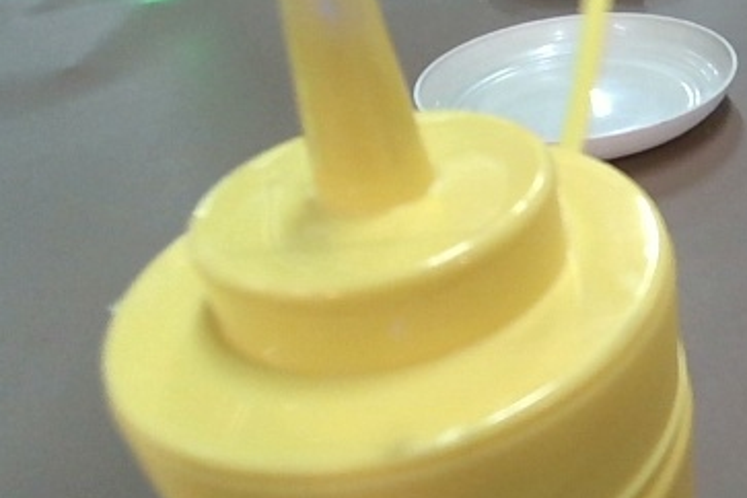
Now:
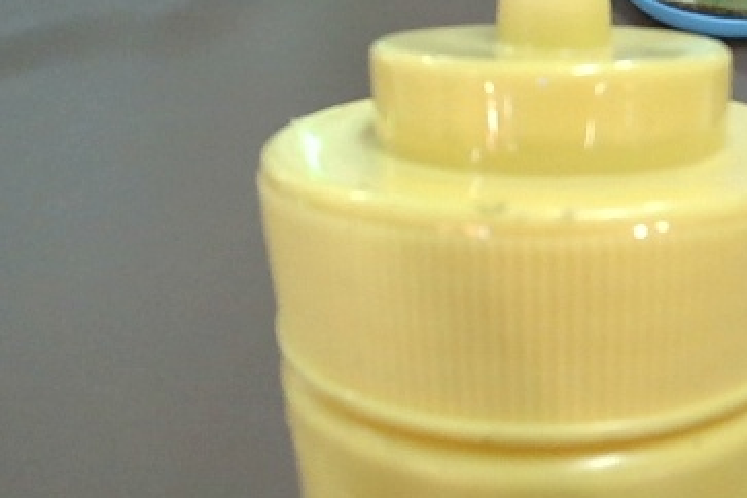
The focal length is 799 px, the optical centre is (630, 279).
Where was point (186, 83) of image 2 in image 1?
[88, 116]
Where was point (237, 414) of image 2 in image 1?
hidden
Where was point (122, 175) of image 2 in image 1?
[37, 190]
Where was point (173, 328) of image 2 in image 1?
[122, 280]
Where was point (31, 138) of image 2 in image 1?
out of view
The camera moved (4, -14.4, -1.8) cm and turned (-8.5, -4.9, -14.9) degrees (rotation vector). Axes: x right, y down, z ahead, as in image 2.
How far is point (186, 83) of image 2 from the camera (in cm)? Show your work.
Same point in image 1: (88, 116)
Lens distortion: small
Corrected for the turn = (88, 116) rotated by (8.5, 4.9, 14.9) degrees = (230, -128)
Disparity in y = -128 - 83 = -211 px
Pixels from centre = -128 - 279 = -407 px
Depth = (focal length * move down - pixels from centre * move ahead) / disparity = (799 * (-14.4) - (-407) * (-1.8)) / (-211) = (-11505.6 - 732.6) / (-211) = -12238.2 / (-211) = 58.0 cm
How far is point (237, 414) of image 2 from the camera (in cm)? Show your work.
Same point in image 1: hidden, so can't triangulate
Depth by eye ~ 38.3 cm
